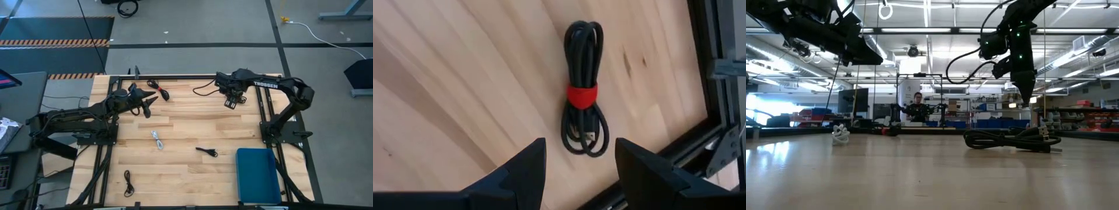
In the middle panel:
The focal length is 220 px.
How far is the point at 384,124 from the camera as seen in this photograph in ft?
0.563

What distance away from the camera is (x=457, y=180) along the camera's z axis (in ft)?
0.675

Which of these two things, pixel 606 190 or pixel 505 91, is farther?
pixel 606 190

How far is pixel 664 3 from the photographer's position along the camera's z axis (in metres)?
0.212

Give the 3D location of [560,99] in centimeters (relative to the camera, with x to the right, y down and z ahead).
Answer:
(0.1, -0.6, 21.2)

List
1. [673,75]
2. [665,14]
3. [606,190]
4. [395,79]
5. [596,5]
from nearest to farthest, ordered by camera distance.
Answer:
[395,79]
[596,5]
[665,14]
[673,75]
[606,190]

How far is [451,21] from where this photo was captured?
0.535 feet

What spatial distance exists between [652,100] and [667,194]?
202 mm

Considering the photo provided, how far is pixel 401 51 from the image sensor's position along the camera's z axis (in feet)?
0.523

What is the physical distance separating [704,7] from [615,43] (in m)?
0.096

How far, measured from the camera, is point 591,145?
0.729ft

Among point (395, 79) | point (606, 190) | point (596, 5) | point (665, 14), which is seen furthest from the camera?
point (606, 190)

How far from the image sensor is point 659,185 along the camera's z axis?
68 mm

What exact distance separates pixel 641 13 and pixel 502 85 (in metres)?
0.149

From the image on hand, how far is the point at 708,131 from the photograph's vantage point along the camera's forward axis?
0.274 meters

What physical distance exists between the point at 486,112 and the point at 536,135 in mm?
54

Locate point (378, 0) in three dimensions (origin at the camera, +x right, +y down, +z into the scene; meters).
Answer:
(-0.121, -0.070, 0.147)

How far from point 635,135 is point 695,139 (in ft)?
0.285

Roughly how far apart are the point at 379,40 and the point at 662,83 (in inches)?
10.31

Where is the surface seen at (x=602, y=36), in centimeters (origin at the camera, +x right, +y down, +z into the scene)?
(3.6, -5.6, 17.8)

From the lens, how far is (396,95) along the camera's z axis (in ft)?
0.550

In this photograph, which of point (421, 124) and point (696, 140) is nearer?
point (421, 124)
